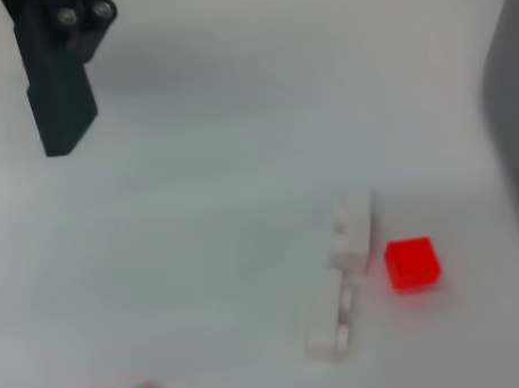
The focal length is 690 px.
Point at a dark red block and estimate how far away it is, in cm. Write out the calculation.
Position in the image: (412, 264)
Edges: (389, 270), (436, 256)
Apparent size = √((436 - 389)² + (270 - 256)²) = 49 px
Real size ≈ 1.7 cm
Depth = focal length × real size / apparent size = 690 × 1.7 / 49 = 23.9 cm
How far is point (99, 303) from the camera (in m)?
0.27
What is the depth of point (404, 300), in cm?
26.0
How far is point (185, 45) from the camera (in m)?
0.35
